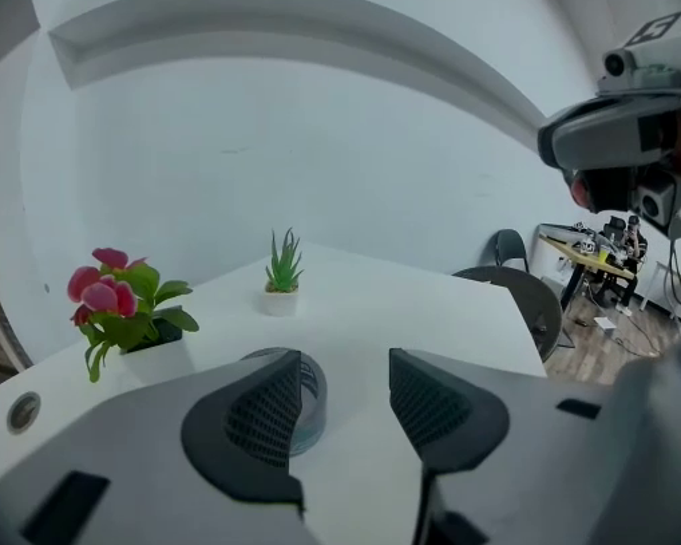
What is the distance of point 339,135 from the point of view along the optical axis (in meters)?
0.530

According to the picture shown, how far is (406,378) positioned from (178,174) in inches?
25.91

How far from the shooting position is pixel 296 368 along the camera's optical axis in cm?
9.2

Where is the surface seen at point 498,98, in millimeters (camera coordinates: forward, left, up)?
(616, -770, 838)

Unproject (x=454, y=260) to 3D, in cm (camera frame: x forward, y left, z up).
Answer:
(94.7, -58.2, 5.6)

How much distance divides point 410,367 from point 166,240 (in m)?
0.686

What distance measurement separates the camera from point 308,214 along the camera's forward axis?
0.607 m

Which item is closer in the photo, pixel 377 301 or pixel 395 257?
pixel 377 301

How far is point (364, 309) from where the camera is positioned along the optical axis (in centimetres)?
33.8

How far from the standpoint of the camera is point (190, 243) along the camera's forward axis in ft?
1.696

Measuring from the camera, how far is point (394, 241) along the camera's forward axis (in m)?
0.762

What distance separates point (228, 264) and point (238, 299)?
0.302m

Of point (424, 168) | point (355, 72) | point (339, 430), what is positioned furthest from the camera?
point (424, 168)

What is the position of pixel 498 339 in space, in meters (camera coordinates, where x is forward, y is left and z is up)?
(0.259, -0.243, -0.109)

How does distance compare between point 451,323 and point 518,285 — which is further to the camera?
point 518,285

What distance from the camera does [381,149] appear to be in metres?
0.589

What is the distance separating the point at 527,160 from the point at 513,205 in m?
0.334

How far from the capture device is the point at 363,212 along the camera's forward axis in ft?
2.180

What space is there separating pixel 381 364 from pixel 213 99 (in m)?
0.699

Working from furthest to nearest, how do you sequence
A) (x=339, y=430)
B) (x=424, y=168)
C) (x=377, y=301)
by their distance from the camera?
(x=424, y=168) > (x=377, y=301) > (x=339, y=430)

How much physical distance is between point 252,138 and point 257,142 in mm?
18

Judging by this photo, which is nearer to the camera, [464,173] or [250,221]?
[250,221]

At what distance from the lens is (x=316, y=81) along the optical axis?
43.5cm
